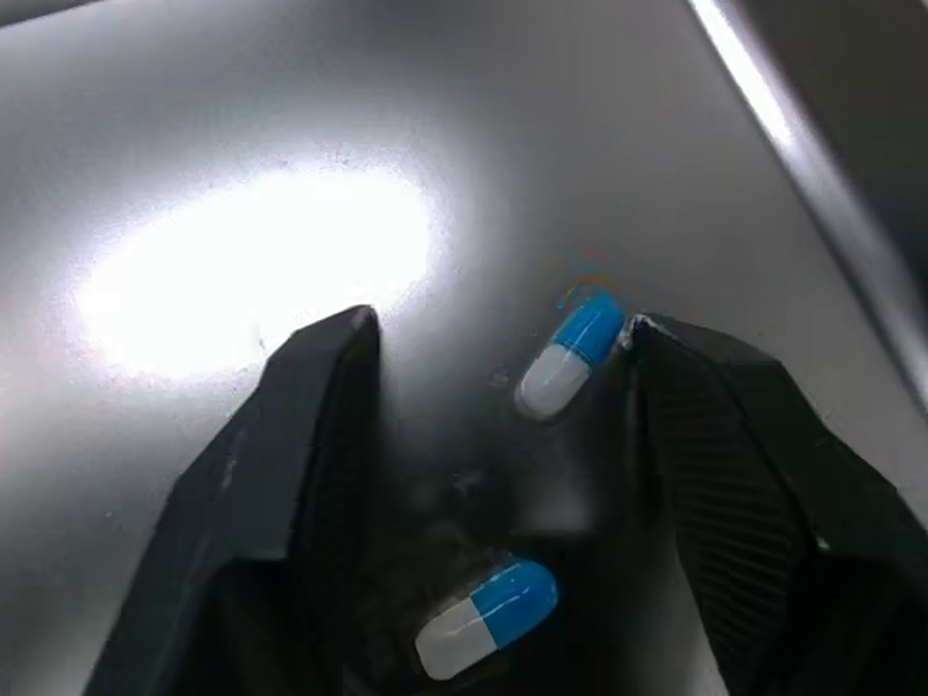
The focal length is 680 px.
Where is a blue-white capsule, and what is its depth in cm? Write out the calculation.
Pixel: (513, 601)
Endpoints: (422, 662), (552, 576)
Span in the image = √((552 - 422)² + (662 - 576)²) = 156 px
Real span ≈ 2.1 cm
Distance from the camera = focal length × real span / span in the image = 680 × 2.1 / 156 = 9.2 cm
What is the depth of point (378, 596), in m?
0.10
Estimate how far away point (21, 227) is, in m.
0.11
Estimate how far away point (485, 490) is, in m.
0.10
